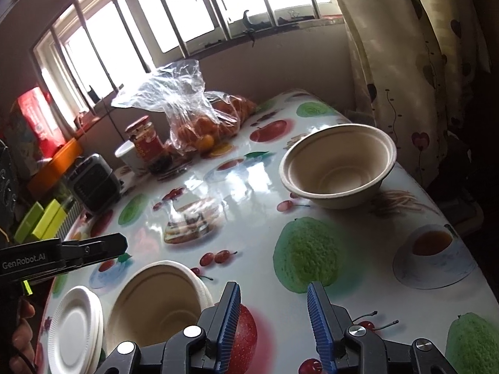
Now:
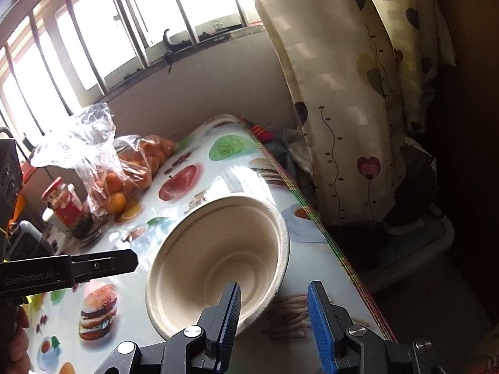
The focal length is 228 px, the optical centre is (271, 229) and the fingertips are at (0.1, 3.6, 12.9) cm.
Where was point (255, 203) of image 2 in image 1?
[368, 130]
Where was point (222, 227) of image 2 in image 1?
[336, 147]
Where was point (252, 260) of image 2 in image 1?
[357, 170]
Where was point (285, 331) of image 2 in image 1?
[386, 210]
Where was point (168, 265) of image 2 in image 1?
[294, 165]
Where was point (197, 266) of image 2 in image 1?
[313, 172]
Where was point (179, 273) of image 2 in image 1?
[301, 174]
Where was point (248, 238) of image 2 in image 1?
[355, 155]
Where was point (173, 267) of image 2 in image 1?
[297, 167]
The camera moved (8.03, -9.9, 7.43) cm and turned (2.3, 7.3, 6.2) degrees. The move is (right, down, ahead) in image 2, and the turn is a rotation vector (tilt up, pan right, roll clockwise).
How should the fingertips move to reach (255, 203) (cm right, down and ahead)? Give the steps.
Same point in image 1: (368, 130)
Lens distortion: too large to triangulate
Depth: about 17.8 cm
Right of the camera = (x - centre x) * depth / focal length = (255 - 271) * 17.8 / 228 = -1.2 cm
Down from the camera = (y - centre y) * depth / focal length = (203 - 229) * 17.8 / 228 = -2.0 cm
From the fingertips = (right, down, depth) - fingertips = (-1.2, -2.0, 17.8) - (0.1, 3.6, 12.9) = (-1.3, -5.6, 4.9) cm
If I closed now, would that point be between the fingertips? no
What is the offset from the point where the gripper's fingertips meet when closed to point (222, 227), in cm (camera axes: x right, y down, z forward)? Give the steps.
Same point in image 1: (336, 147)
Lens distortion: too large to triangulate
Depth: about 20.5 cm
Right of the camera = (x - centre x) * depth / focal length = (222 - 271) * 20.5 / 228 = -4.4 cm
Down from the camera = (y - centre y) * depth / focal length = (227 - 229) * 20.5 / 228 = -0.2 cm
From the fingertips = (right, down, depth) - fingertips = (-4.4, -0.2, 20.5) - (0.1, 3.6, 12.9) = (-4.5, -3.8, 7.6) cm
If I closed now, would that point be between the fingertips? no
